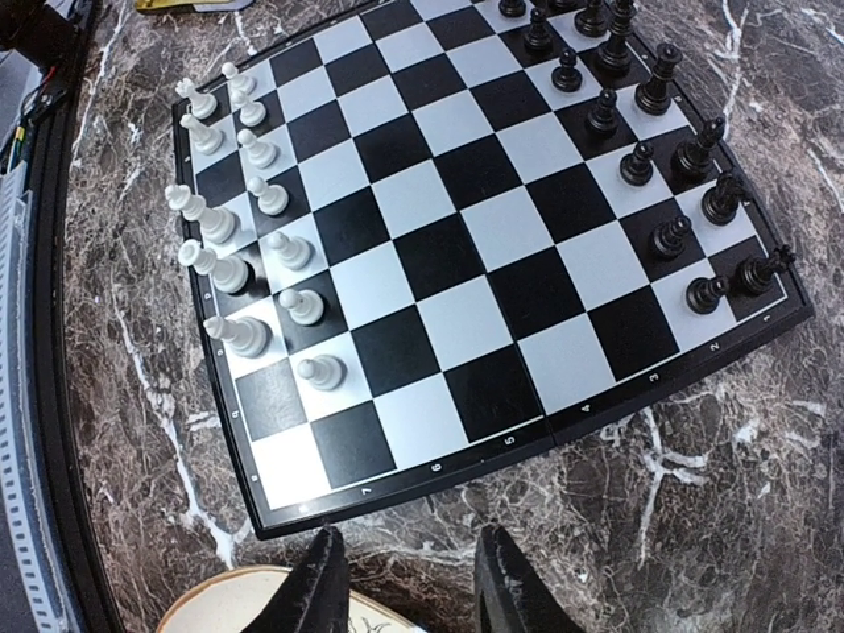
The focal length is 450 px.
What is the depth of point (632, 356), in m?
0.17
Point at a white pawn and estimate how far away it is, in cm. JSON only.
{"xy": [273, 198], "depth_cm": 21.1}
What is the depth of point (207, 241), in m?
0.22
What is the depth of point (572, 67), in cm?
18.8
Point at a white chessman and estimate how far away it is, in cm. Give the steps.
Location: (247, 335)
Edge pixels: (237, 319), (237, 354)
Size in the image = 354 - 319 = 35 px
True size ~ 1.6 cm
Depth = focal length * true size / size in the image = 450 * 1.6 / 35 = 20.6 cm
